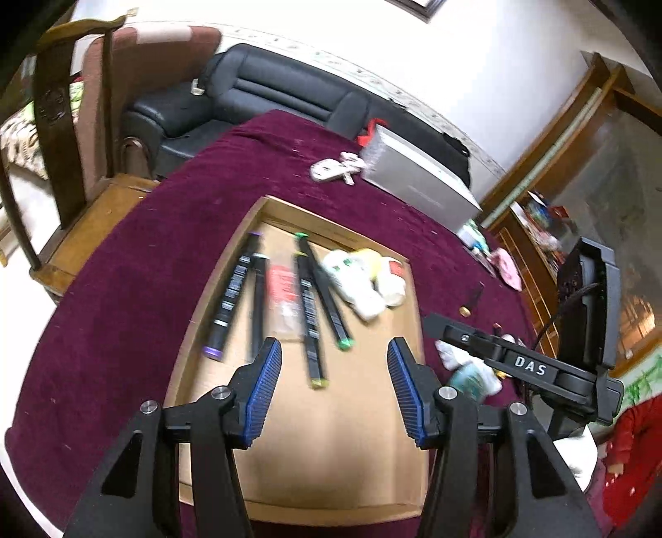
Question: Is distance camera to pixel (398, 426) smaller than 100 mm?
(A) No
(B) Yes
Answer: A

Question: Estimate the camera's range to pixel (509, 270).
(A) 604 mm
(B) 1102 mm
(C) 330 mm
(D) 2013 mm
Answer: A

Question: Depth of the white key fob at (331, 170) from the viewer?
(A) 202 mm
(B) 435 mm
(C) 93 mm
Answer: B

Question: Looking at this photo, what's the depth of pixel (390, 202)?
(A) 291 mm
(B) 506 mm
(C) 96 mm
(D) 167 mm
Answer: B

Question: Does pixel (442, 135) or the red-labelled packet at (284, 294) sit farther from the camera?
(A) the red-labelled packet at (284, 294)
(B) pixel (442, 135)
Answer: B

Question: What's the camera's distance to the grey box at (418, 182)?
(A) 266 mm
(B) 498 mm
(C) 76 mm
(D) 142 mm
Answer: B

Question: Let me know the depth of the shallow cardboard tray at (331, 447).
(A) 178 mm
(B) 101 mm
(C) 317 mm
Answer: A

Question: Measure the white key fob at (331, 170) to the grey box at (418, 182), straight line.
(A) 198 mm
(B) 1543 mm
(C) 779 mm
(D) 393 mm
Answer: A

